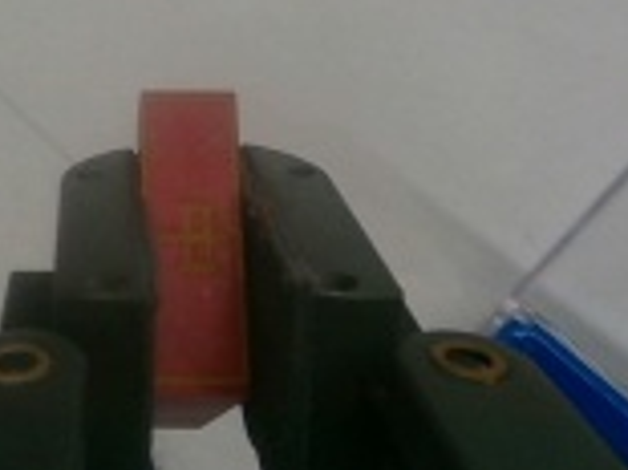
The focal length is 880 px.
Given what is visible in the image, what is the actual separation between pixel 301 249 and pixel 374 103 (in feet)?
0.458

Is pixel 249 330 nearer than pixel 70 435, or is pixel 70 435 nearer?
pixel 70 435

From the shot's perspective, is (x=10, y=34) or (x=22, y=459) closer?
(x=22, y=459)

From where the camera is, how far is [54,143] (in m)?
0.203

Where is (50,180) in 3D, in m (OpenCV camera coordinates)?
(-0.061, -0.013, 0.199)

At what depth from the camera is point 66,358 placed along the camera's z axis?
0.231 ft

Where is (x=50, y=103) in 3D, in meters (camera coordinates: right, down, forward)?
(-0.064, -0.032, 0.208)

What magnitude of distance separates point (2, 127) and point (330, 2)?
91mm

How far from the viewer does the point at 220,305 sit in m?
0.092

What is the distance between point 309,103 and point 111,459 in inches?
5.89

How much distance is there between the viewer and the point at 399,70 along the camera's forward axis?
0.736 feet

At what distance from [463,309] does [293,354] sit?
124mm

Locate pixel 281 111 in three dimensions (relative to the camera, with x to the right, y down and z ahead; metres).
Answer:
(-0.008, -0.030, 0.215)

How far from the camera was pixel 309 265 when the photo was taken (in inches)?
3.20

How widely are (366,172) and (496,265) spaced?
34 millimetres

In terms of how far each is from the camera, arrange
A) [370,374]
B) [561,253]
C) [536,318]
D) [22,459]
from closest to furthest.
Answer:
[22,459], [370,374], [536,318], [561,253]

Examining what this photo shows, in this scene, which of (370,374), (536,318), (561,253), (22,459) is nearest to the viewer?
(22,459)

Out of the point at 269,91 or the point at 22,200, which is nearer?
the point at 22,200

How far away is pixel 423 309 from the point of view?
0.647ft

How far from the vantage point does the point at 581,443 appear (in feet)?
0.225

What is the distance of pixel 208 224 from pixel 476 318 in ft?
0.373

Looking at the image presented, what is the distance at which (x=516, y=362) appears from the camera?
0.257 ft

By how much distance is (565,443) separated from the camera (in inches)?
2.68
